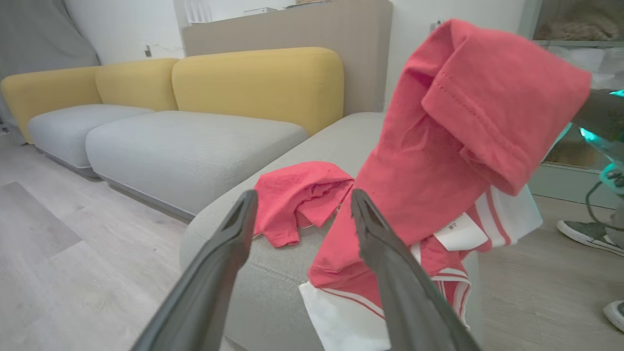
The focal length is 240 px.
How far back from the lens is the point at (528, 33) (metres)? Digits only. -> 0.983
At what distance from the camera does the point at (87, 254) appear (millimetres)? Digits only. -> 878
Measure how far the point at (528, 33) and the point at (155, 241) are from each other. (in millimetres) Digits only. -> 1808
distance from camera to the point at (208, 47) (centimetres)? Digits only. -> 173.8
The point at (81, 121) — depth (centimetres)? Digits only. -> 137.2
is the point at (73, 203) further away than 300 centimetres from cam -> No.
